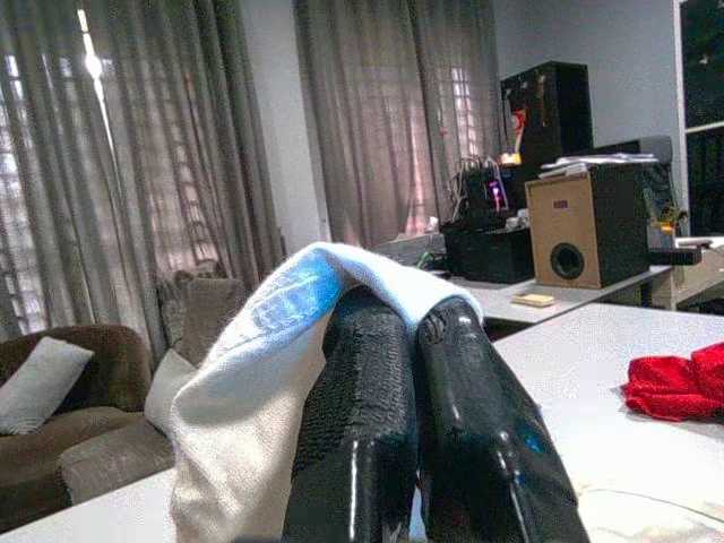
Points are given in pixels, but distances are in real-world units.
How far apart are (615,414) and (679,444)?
0.096 meters

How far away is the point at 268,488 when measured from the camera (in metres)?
0.103

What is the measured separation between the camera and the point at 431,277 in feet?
0.320

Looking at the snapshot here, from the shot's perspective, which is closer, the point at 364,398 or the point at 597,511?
the point at 364,398

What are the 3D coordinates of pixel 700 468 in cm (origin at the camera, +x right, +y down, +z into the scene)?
(37.7, 22.3, 51.4)

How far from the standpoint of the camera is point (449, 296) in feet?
0.295

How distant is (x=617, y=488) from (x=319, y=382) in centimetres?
48.3

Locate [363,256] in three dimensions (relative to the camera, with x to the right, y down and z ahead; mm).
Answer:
(0, -3, 93)

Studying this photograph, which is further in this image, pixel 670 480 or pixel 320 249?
pixel 670 480

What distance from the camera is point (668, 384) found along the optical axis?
2.130 ft

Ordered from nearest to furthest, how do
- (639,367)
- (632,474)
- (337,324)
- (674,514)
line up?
1. (337,324)
2. (674,514)
3. (632,474)
4. (639,367)

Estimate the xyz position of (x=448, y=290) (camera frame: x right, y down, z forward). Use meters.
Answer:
(0.017, 0.004, 0.093)

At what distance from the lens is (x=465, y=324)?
0.077m

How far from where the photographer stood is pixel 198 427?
0.107m

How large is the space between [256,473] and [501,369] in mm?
65

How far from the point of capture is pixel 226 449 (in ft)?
0.347

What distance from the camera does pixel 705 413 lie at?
60.8cm

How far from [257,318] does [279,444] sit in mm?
30

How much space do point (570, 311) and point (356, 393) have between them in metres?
1.254

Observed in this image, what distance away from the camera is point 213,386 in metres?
0.103

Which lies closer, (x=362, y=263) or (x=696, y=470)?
(x=362, y=263)

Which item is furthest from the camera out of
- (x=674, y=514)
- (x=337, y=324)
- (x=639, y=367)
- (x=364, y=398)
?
(x=639, y=367)

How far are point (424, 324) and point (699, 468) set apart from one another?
0.607 m
